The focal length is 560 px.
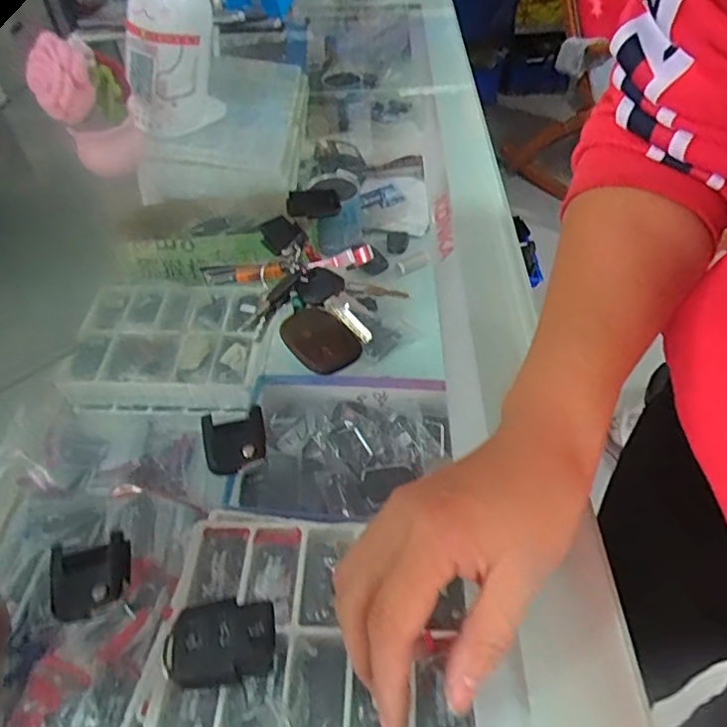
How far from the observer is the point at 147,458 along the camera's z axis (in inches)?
23.73

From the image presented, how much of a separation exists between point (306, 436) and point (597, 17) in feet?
5.328

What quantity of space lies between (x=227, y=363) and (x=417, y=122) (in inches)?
27.76

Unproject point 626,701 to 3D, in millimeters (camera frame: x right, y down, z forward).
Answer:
(112, 145, 238)

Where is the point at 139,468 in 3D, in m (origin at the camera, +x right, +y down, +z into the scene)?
(-0.241, 0.113, 0.596)

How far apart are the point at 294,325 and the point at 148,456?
0.332m

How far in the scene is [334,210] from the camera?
46.1cm

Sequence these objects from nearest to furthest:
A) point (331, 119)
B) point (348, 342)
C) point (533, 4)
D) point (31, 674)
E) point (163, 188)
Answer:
1. point (348, 342)
2. point (31, 674)
3. point (163, 188)
4. point (331, 119)
5. point (533, 4)

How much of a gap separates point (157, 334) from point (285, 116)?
0.446m

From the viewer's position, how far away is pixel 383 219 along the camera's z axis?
90.1cm

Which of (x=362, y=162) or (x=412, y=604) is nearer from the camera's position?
(x=412, y=604)

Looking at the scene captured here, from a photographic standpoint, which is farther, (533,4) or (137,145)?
(533,4)

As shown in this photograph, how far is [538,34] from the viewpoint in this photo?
2211mm

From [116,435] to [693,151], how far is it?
61.8 centimetres

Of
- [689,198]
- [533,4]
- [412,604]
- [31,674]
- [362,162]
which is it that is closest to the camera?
[412,604]

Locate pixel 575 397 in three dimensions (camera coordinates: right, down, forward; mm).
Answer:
(89, 14, 232)

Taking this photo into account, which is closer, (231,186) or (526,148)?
(231,186)

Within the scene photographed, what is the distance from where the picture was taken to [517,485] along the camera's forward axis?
212 millimetres

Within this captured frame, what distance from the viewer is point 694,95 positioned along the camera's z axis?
0.249 m

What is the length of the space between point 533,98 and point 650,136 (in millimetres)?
2334

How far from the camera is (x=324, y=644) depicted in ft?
1.371

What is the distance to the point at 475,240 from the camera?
1.493ft

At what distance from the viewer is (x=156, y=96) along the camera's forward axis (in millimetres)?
517
